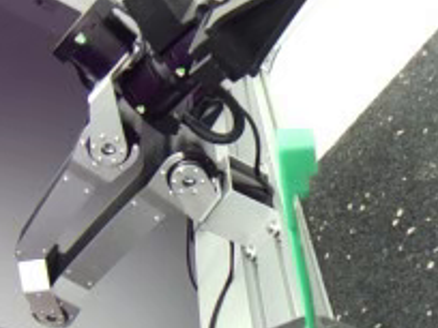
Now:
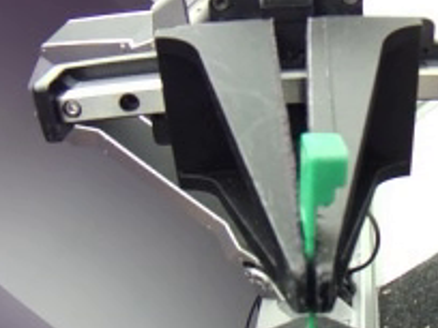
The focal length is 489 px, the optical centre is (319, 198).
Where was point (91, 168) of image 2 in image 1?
[6, 166]
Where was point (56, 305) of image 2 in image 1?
[12, 310]
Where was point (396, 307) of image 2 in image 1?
[316, 196]
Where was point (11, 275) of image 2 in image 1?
out of view
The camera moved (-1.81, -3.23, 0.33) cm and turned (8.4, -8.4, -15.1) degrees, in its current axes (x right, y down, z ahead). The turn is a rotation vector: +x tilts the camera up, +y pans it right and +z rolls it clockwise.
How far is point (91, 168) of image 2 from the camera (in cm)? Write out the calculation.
In image 1: (6, 166)
Lens distortion: too large to triangulate
Estimated depth ≈ 175.9 cm
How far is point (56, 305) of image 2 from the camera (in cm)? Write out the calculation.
In image 1: (12, 310)
Lens distortion: too large to triangulate
Estimated depth ≈ 132.7 cm
